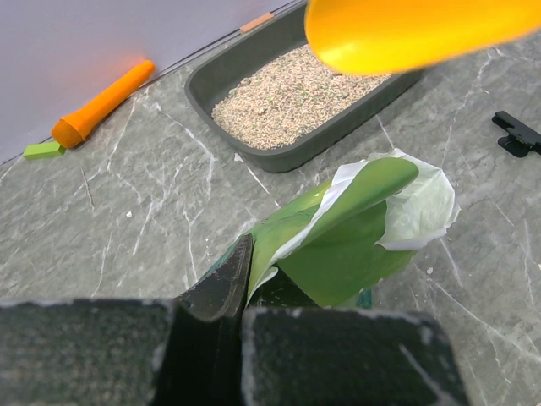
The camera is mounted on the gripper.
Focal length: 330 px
| distance from camera to the point at (21,85) (centimetres) | 57.1 |
| the point at (81,14)/the point at (412,309) closer to camera | point at (412,309) |
| estimated 3D distance, the point at (472,324) to the point at (445,130) (centimetres) | 25.4 |
| camera range to the point at (150,172) (centimetres) | 51.6 |
| the point at (144,105) camera distance (centimetres) | 61.5 |
| the point at (445,130)/the point at (472,324) farther from lens | point at (445,130) |
